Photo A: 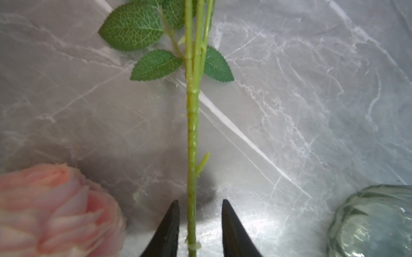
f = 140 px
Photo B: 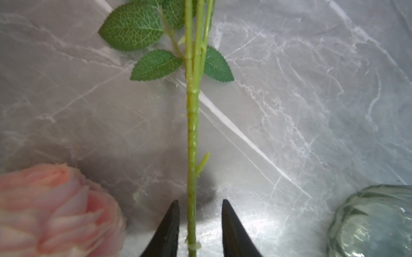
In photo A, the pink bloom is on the left.
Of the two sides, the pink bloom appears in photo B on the left.
